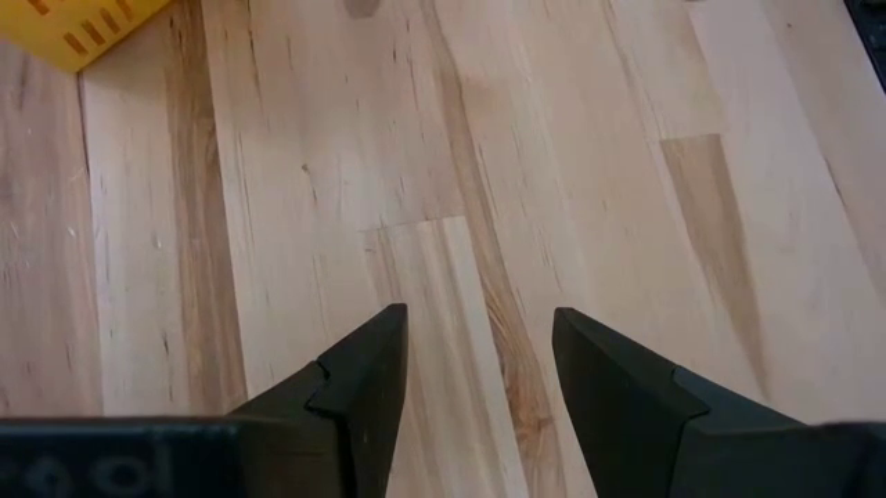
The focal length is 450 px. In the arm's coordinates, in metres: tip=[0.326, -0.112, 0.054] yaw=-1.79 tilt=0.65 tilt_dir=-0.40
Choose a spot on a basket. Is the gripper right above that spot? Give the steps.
Basket: pixel (82, 28)
Spot straight below the gripper: (452, 350)
Offset right in the image ≈ -0.128 m
Offset up in the image ≈ 0.102 m
Image right, in the arm's axes = (cos(yaw), sin(yaw)) = (cos(-1.79), sin(-1.79)) = (-0.217, -0.976)
Image up, in the arm's axes = (-sin(yaw), cos(yaw)) = (0.976, -0.217)
Move = offset right × image right + offset up × image up = -0.128 × (-0.217, -0.976) + 0.102 × (0.976, -0.217) = (0.127, 0.103) m
Target = tip + move = (0.326, -0.112) + (0.127, 0.103) = (0.453, -0.009) m
Length of the move = √(0.127² + 0.103²) = 0.164 m
Lined up (within 0.02 m)? 0.164 ≥ 0.02, so no
